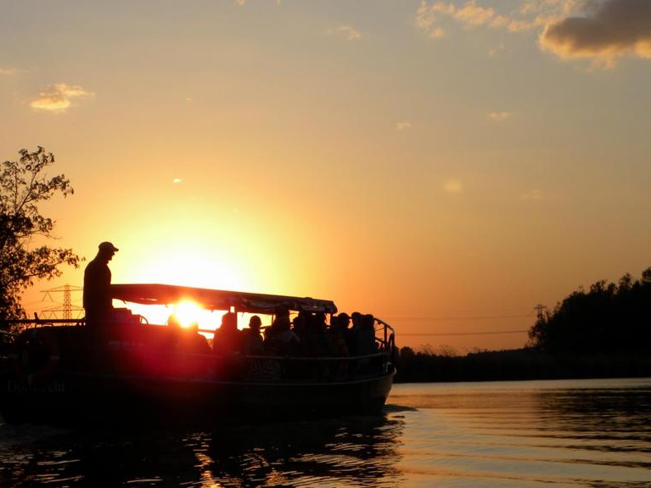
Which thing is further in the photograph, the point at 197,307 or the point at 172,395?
the point at 197,307

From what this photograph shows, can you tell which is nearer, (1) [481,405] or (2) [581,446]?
(2) [581,446]

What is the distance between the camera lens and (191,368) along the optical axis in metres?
17.9

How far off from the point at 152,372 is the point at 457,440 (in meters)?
5.79

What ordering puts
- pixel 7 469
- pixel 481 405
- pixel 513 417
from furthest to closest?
pixel 481 405
pixel 513 417
pixel 7 469

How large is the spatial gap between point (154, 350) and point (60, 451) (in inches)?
125

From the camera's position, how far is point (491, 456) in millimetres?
12856

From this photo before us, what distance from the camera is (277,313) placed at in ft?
68.6

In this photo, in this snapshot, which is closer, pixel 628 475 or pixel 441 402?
pixel 628 475

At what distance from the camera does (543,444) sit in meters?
14.4

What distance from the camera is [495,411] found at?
24147 mm

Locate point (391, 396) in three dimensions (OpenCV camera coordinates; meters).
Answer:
(2.87, 6.64, 39.85)

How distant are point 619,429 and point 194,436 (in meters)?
7.78

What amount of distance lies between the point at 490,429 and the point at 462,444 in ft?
10.3

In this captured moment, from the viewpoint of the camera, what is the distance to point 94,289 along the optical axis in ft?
54.8

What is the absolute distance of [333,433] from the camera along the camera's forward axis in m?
17.8

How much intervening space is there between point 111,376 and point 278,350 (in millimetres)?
4507

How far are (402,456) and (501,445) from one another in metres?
1.93

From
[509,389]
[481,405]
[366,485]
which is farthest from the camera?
[509,389]

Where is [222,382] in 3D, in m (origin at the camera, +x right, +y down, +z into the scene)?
(-2.07, 2.79, 18.43)

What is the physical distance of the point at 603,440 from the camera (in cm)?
1469

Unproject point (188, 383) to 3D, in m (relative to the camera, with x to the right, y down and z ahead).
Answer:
(-2.68, 2.71, 17.83)

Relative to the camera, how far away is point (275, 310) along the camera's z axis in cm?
2119
